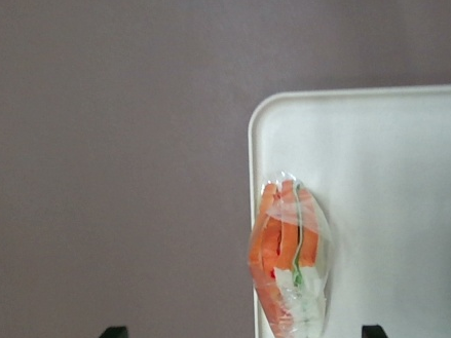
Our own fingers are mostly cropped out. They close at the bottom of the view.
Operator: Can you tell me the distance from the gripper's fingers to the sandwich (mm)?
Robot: 132mm.
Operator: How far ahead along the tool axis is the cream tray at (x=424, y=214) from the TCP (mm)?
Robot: 194mm.
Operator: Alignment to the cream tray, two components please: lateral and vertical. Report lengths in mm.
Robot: Right 141mm / up 11mm.
